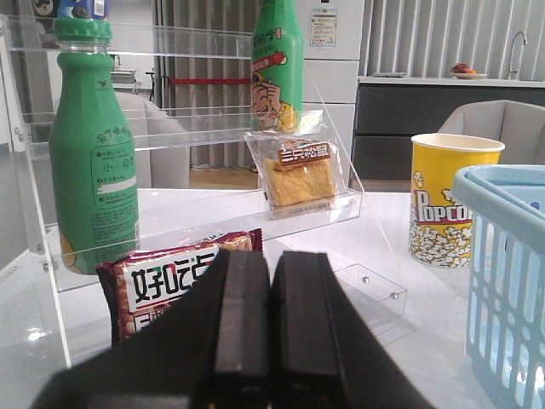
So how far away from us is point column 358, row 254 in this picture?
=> Roughly 64.5 cm
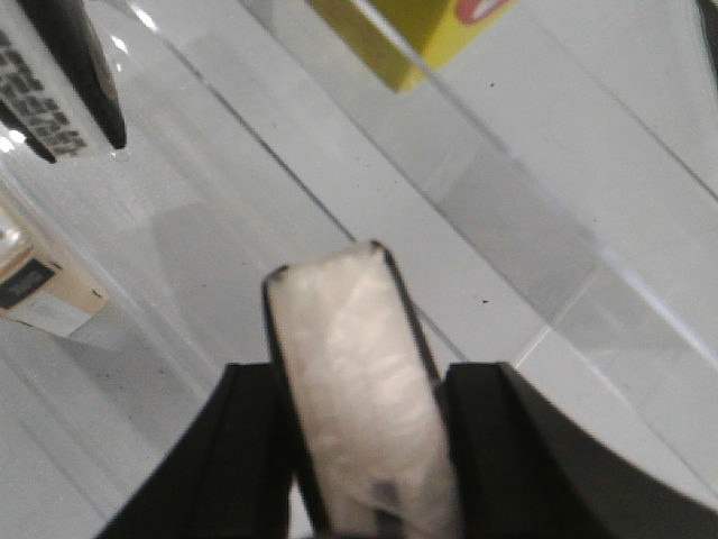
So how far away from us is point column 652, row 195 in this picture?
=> Roughly 29.8 cm
